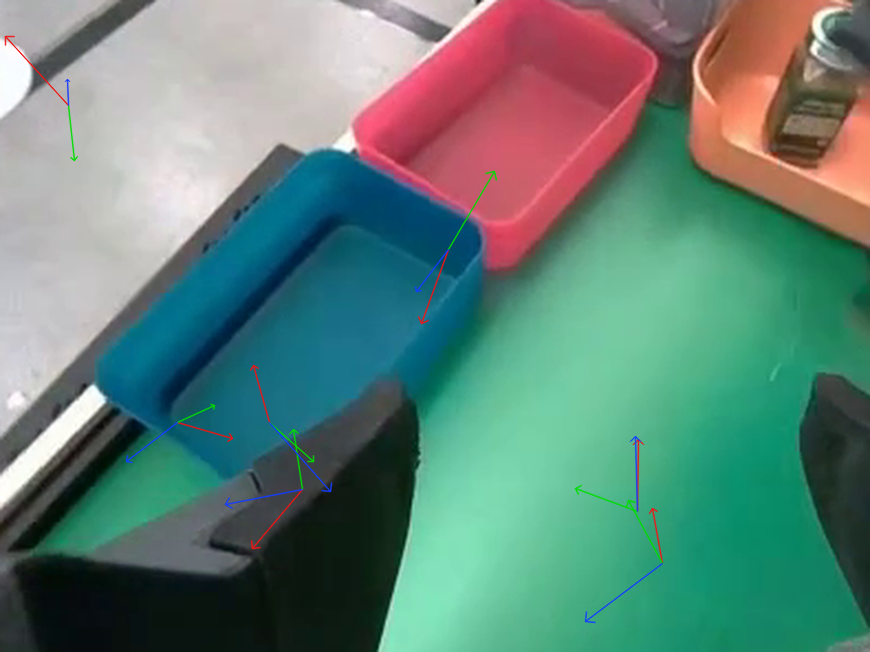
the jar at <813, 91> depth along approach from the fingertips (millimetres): 386
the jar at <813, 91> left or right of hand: right
